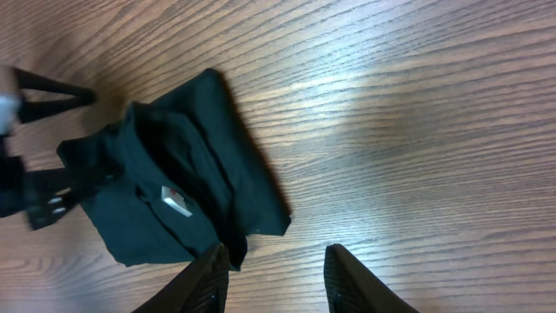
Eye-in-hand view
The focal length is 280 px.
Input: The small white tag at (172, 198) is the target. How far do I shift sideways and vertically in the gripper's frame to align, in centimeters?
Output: The alignment correction needed for the small white tag at (172, 198) in the gripper frame is 9.8 centimeters left and 7.6 centimeters down.
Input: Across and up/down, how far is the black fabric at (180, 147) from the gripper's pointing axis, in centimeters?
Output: To line the gripper up with the black fabric at (180, 147) in its own frame, it should move 9.2 centimeters left and 3.4 centimeters down.
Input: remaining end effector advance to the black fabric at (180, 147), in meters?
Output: Measured along the approach axis, the fingertips are short of the black fabric at (180, 147) by 0.176 meters.
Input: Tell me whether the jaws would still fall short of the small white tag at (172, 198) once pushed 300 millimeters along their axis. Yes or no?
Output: No
